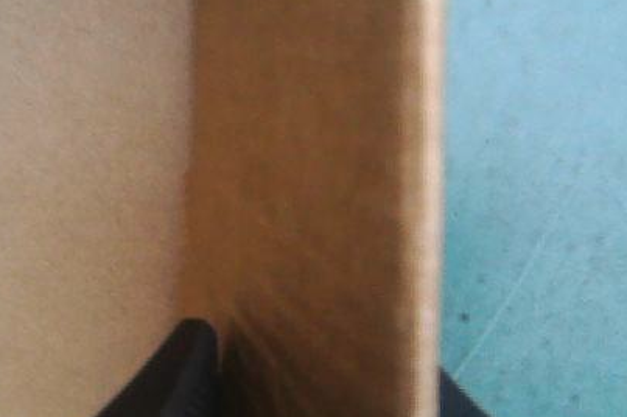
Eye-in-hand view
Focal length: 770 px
To touch the box at (114, 84), the robot must shift its gripper 0.037 m left, 0.033 m up and 0.057 m forward.
